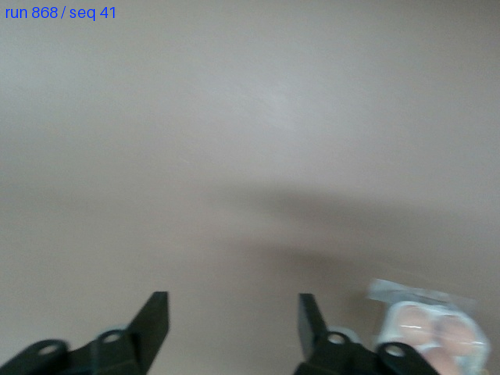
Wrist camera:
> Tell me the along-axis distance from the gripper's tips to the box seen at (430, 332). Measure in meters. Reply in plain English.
Something like 0.206 metres.
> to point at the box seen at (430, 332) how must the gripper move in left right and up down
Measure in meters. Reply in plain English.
Adjust 0.236 metres to the right and 0.136 metres down.
